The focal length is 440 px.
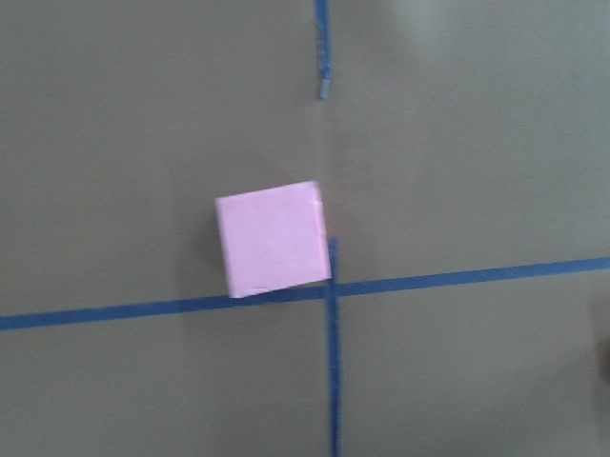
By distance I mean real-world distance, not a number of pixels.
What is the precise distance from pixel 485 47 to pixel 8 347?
0.416 m

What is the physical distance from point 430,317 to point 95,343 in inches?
9.79

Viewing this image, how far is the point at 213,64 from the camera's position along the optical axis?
31.8cm

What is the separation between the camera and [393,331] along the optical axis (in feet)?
1.123

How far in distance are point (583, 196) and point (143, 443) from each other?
0.391m

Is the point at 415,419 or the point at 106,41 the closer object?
the point at 106,41

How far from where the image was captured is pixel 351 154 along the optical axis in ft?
1.096

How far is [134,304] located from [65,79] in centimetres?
16.4

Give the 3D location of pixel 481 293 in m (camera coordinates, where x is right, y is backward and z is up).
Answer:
(0.140, -0.350, -0.050)

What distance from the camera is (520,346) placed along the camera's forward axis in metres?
0.356

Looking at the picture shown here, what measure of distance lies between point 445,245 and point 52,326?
0.965ft

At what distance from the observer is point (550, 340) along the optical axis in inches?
14.13

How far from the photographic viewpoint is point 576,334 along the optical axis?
362 millimetres

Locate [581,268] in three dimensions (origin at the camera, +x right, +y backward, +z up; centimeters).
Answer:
(22.6, -36.1, -3.2)

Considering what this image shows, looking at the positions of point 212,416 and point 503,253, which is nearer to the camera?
point 212,416

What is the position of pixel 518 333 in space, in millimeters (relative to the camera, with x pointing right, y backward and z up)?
(171, -355, -83)

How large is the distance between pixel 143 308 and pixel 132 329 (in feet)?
0.055

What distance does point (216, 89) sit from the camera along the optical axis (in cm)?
31.9

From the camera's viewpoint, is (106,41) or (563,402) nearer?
(106,41)

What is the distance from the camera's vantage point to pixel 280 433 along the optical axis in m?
0.333

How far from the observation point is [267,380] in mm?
331
